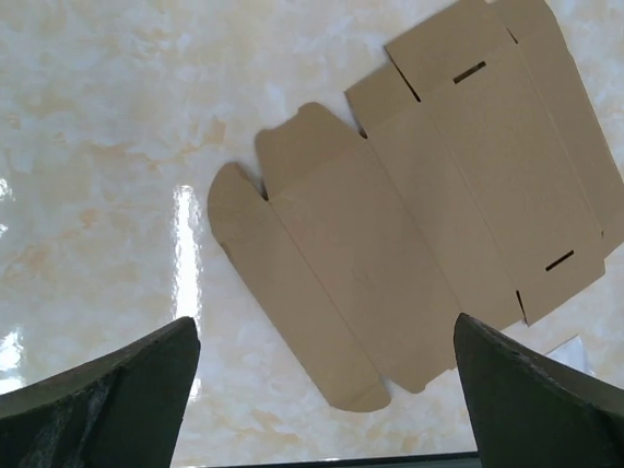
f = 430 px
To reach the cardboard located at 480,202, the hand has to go right.
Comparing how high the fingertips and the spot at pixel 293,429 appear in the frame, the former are higher.
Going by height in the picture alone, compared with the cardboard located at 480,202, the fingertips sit lower.
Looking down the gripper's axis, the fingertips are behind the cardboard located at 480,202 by 0.200m.
